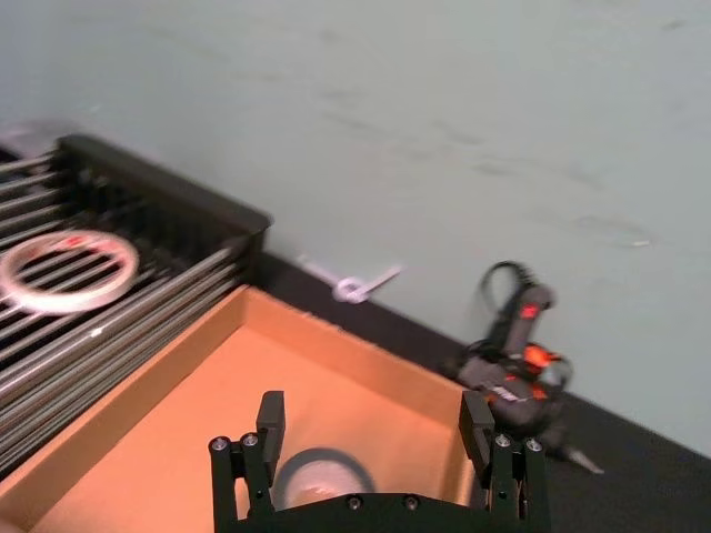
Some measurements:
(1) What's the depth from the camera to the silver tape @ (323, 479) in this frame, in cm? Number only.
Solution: 26
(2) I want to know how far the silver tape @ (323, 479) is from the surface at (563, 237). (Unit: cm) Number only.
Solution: 24
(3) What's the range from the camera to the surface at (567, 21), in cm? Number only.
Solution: 27
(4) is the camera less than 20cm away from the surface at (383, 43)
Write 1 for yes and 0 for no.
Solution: 0
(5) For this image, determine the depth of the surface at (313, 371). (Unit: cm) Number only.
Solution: 34
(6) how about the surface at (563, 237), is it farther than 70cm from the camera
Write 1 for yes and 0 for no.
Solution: 0
